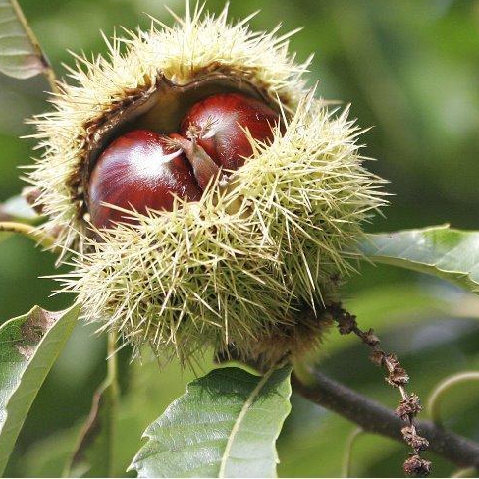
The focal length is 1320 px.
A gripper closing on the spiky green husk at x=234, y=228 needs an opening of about 71 mm.
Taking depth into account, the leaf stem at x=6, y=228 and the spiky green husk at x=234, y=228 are 64 mm apart.
